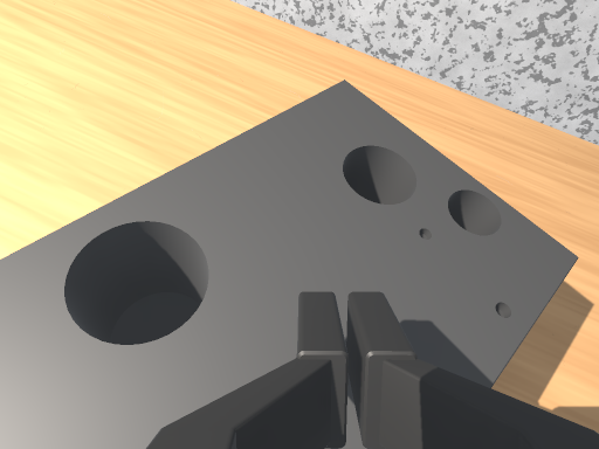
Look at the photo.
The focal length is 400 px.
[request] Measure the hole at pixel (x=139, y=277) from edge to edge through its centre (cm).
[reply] 4.1
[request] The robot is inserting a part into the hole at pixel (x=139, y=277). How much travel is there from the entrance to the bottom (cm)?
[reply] 5.8
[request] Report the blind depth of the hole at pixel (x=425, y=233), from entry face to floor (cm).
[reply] 0.3
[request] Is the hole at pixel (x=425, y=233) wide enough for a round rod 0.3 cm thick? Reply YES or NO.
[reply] YES
